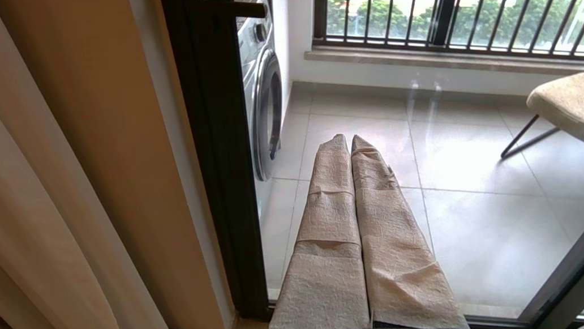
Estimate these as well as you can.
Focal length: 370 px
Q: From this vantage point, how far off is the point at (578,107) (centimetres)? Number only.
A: 148.1
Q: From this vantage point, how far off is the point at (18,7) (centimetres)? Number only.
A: 54.3
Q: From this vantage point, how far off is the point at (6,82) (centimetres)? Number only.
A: 52.7
